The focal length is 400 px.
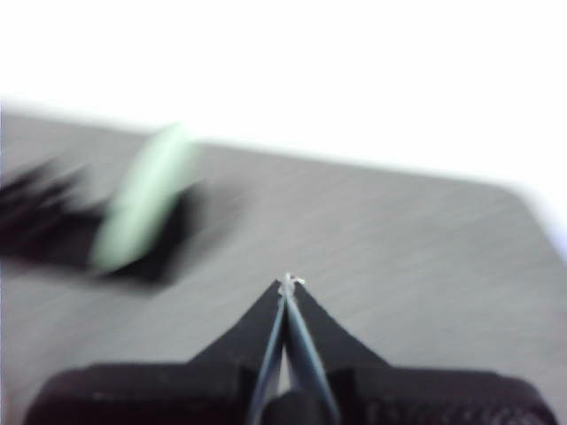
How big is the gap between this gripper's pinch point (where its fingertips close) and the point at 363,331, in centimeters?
36.2

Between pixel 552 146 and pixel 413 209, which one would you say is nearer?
pixel 413 209

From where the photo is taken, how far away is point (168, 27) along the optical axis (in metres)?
0.707

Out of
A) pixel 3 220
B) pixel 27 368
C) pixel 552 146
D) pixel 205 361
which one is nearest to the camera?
pixel 205 361

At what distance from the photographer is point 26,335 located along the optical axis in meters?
0.406

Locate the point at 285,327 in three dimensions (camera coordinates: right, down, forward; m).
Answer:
(-0.001, 0.033, 0.114)

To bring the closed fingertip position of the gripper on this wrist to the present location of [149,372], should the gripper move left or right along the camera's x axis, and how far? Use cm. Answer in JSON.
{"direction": "left", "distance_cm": 2.1}

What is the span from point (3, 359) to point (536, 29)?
832 mm

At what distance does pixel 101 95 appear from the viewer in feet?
2.605

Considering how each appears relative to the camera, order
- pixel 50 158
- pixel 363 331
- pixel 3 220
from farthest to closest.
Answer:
1. pixel 50 158
2. pixel 3 220
3. pixel 363 331

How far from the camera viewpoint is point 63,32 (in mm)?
735

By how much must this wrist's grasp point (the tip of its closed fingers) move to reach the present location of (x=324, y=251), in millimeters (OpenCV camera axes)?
(47, 27, 442)

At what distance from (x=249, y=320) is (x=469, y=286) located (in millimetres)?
513

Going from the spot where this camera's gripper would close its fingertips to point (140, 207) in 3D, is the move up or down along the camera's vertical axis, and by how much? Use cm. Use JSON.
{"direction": "up", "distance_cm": 3.3}

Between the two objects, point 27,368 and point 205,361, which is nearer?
point 205,361

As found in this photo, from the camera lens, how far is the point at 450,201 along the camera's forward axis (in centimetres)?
71.4

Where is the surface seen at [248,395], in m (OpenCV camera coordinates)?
(-0.007, 0.030, 0.066)

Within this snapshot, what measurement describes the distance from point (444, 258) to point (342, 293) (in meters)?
0.178

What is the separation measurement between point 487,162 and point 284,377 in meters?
0.585

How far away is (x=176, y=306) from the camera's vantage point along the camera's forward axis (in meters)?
0.457

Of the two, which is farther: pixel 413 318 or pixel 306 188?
pixel 306 188

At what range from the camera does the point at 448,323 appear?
0.483 m

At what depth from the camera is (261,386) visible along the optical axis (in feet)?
0.267

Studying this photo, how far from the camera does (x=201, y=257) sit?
52.5 cm

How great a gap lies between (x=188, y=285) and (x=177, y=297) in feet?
0.072

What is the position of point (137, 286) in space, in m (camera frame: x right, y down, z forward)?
(-0.181, 0.089, 0.475)

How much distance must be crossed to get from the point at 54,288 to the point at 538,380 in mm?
546
